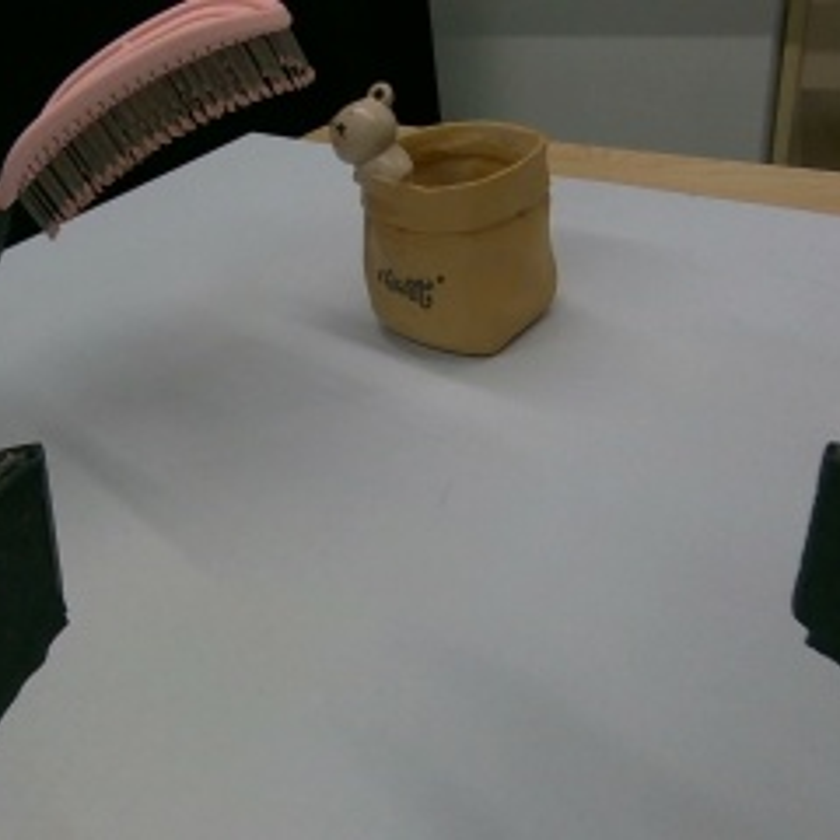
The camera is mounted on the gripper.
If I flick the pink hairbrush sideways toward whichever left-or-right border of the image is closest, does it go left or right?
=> Left.
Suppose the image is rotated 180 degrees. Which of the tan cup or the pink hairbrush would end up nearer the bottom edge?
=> The pink hairbrush.
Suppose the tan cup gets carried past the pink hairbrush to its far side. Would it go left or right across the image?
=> Left.
